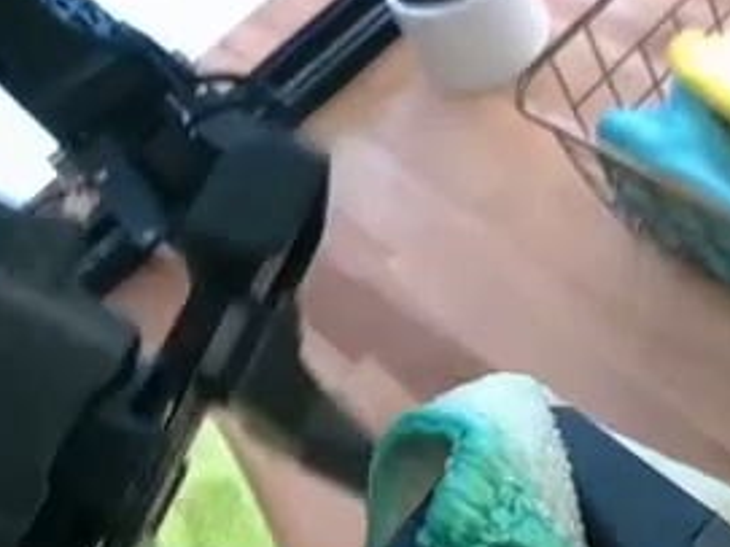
How far away does the surface at (515,208) sit from the point where this was shot? Give it in centimetres. Round it.
55 centimetres

quick q: the surface at (575,494) under 12 centimetres from the cam? Answer yes or no.
yes

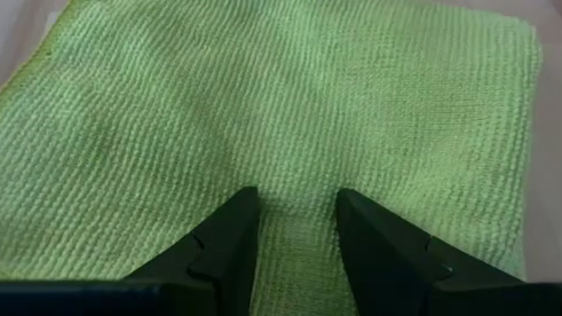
How far away does the surface at (197,197) sit from the point where this was shot? Give it in centimetres. Round it.
10 centimetres

quick q: the surface at (31,269) under 20 centimetres from the cam? Answer yes or no.
yes

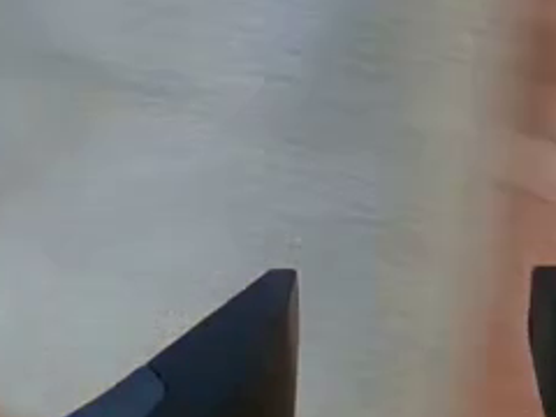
How far away does the surface at (469,235) sit from the point where this was shot? Give it in centimetres. Round it.
15 centimetres

quick q: the surface at (10,205) under 42 centimetres from the cam? Answer yes or no.
yes

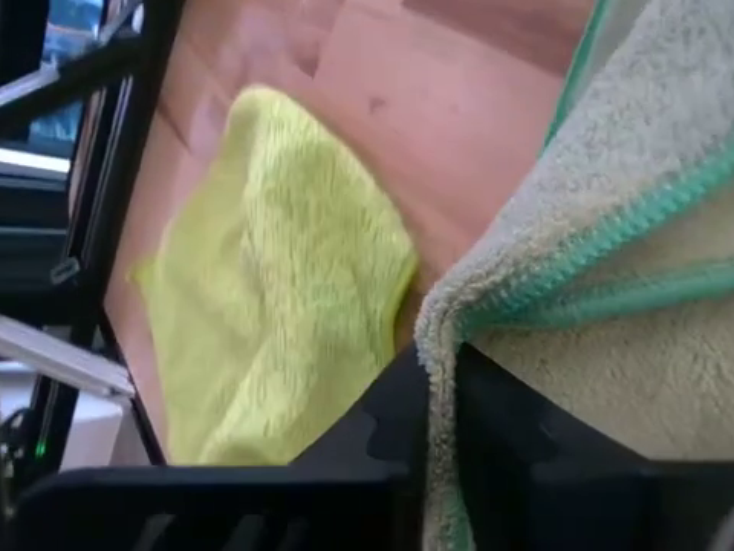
How far away does the surface at (149,42) sit from the point where this was shot? Give it in centimetres. Round it.
36 centimetres

quick q: the surface at (8,340) under 70 centimetres from the cam? Answer yes or no.
yes

